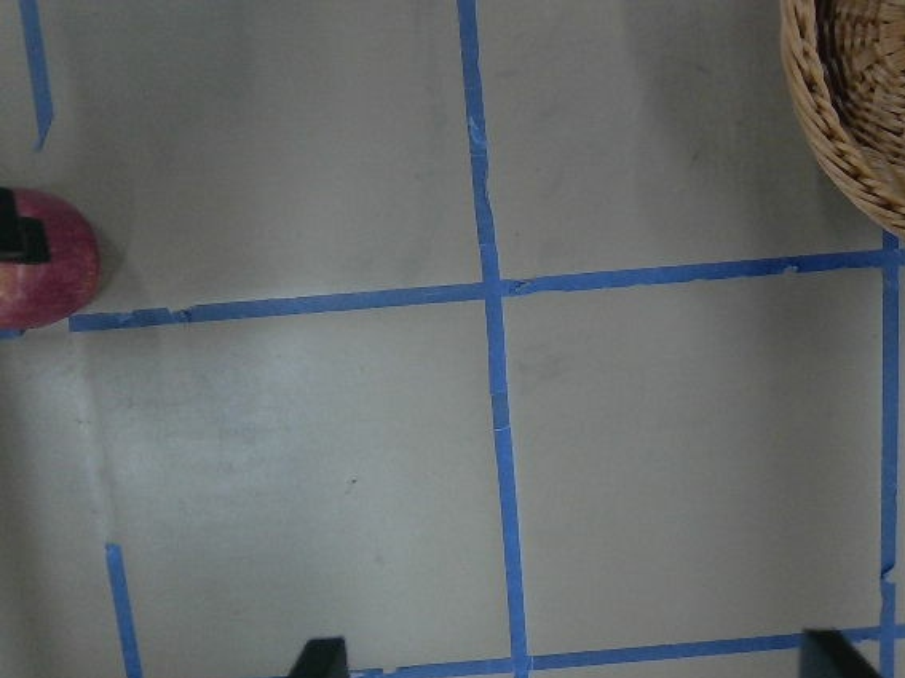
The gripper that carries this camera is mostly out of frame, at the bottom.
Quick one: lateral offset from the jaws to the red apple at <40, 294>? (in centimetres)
Left: 25.6 cm
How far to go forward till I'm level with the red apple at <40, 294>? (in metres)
Approx. 0.229 m
